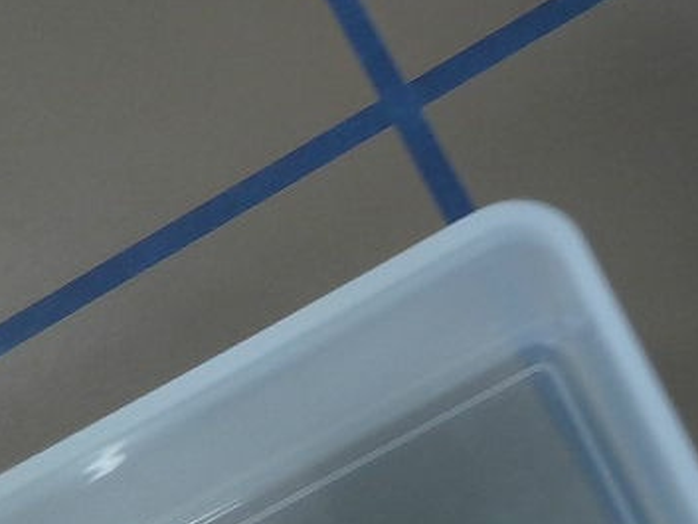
depth reading for pixel <566, 159>: 27.1 cm
camera-to-pixel <669, 151> distance: 26.2 cm
measured depth of pixel <341, 182>: 29.0 cm
less depth (pixel <89, 232> vs pixel <491, 469>): Pixel <491, 469>
